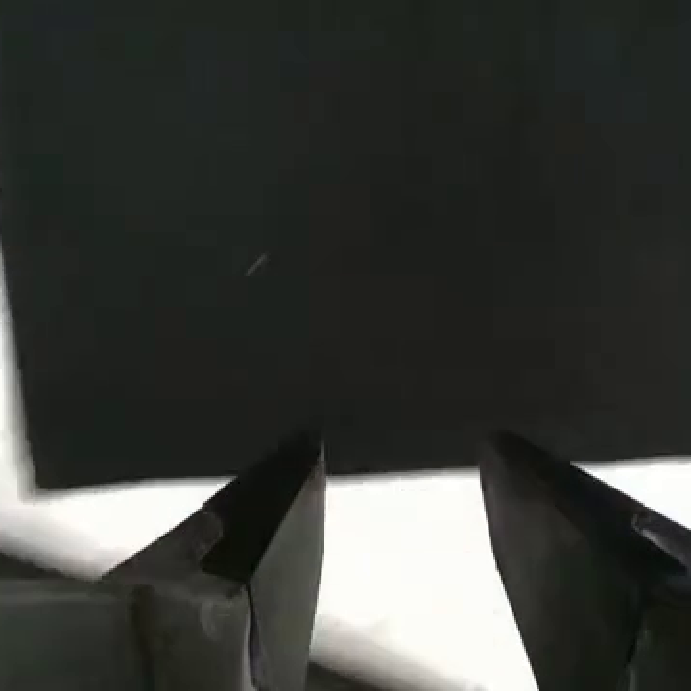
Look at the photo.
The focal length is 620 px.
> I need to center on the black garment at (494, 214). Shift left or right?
Right, judging by the image.
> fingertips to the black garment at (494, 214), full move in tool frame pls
Move the gripper 3.0 cm to the right, 3.3 cm up and 7.6 cm forward.
